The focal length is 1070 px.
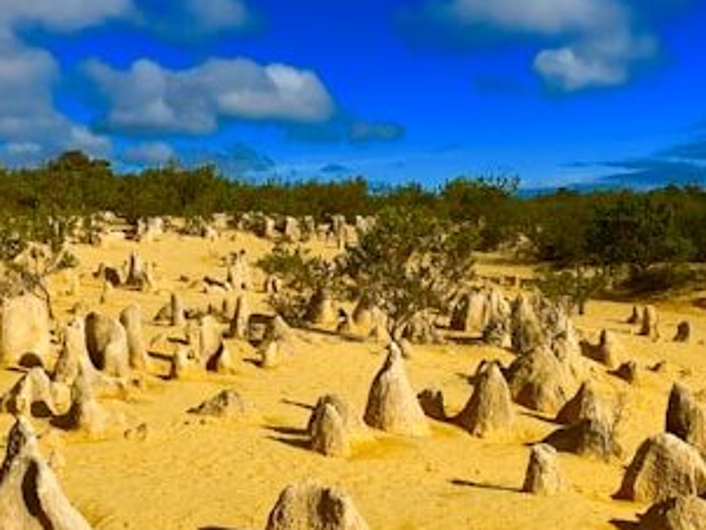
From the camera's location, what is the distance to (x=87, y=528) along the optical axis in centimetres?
889

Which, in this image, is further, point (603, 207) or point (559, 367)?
point (603, 207)

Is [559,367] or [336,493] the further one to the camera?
[559,367]

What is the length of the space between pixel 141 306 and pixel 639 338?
1272cm

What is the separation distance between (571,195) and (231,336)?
43327 mm

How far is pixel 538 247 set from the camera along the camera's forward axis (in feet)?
156

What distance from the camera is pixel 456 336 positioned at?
2516cm

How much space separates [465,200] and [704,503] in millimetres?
34642

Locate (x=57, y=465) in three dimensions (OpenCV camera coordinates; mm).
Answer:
(-3316, 2258, 12179)

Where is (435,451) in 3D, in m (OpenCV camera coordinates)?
(1.09, 2.47, 14.09)

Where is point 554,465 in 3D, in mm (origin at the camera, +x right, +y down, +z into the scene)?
(2219, 2206, 11640)

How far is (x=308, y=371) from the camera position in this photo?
19541 millimetres

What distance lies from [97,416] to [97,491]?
8.36 ft

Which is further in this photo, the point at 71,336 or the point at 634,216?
the point at 634,216

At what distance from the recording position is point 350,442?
13.7 m

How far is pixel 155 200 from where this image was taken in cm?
5515

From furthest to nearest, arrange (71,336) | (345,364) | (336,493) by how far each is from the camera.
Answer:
(345,364) → (71,336) → (336,493)

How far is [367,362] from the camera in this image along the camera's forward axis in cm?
2119

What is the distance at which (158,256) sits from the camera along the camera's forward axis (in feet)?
131

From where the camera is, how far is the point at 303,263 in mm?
26270

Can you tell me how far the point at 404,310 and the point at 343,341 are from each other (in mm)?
1995

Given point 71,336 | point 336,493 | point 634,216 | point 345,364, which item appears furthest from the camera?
point 634,216

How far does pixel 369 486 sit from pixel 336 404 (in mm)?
1990
